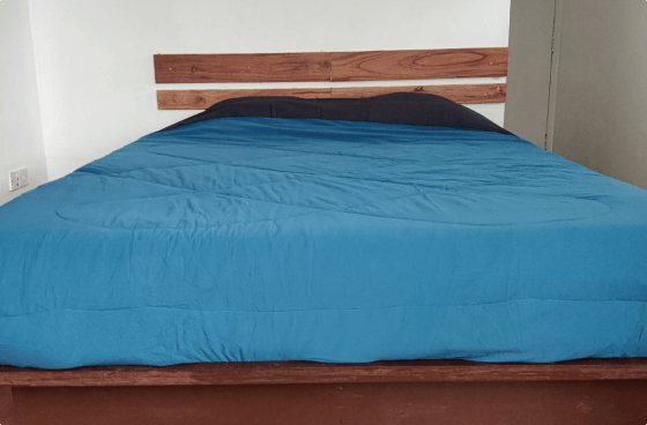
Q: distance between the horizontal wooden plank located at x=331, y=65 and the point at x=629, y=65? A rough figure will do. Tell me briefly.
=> Estimated: 1.7 metres.
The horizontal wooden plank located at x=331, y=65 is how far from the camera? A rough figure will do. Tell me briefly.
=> Close to 4.2 metres.
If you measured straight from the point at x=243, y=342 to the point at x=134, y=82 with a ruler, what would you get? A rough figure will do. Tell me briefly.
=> roughly 2.1 metres
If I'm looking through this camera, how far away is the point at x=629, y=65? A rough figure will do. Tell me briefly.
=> It's about 4.8 metres away.
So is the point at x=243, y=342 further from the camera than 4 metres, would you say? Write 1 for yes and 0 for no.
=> 0
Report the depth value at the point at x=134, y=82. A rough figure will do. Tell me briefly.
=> Around 4.3 metres.
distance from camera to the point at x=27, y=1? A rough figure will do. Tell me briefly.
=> Roughly 4.2 metres.
